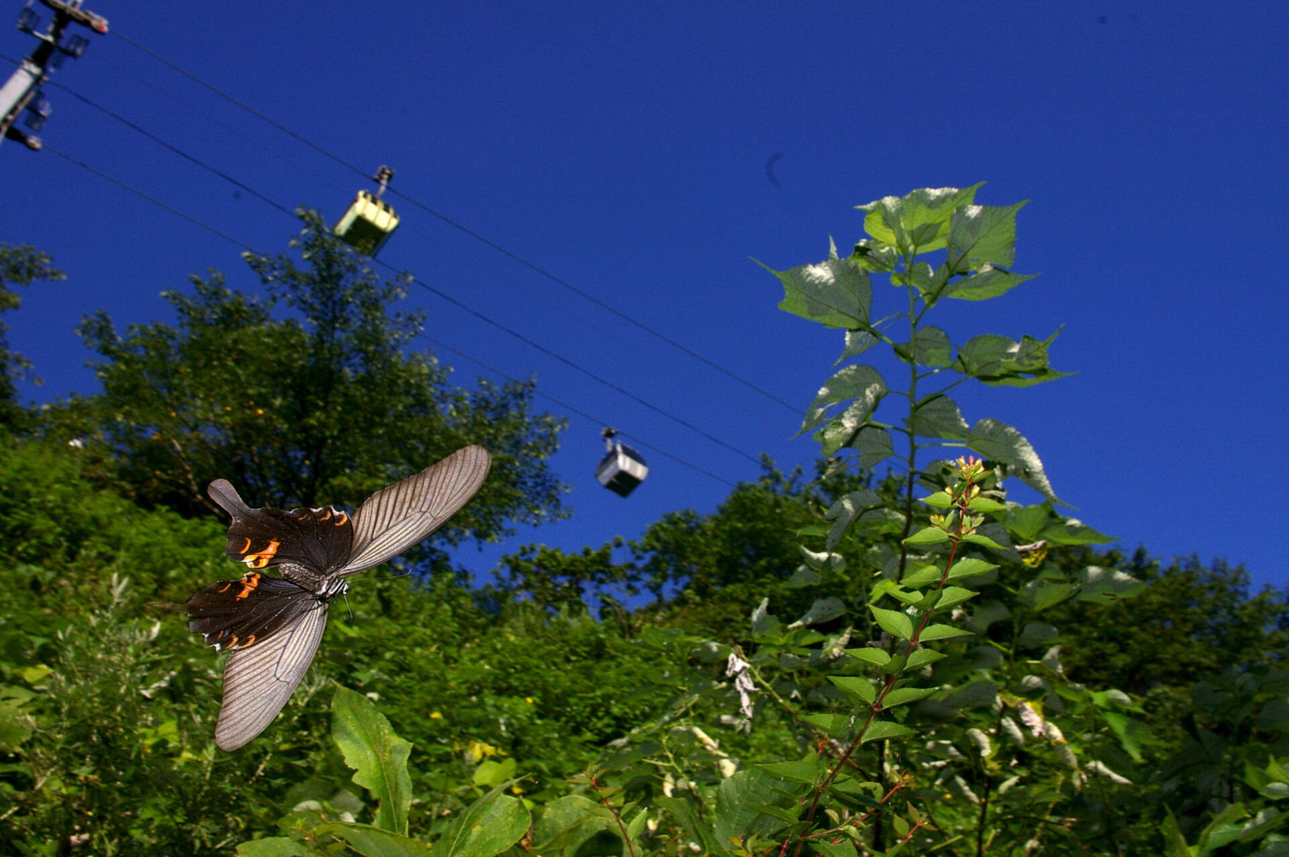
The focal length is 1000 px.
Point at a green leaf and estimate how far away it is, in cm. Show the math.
Location: (372, 755)
Opposite edges: (342, 687), (406, 833)
Size in the image = √((406 - 342)² + (833 - 687)²) = 159 px
Actual size ≈ 8.5 cm
Distance from the camera = focal length × actual size / size in the image = 1000 × 8.5 / 159 = 53.5 cm
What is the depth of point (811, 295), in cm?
69.7
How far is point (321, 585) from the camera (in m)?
0.55
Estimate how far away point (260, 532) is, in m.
0.55
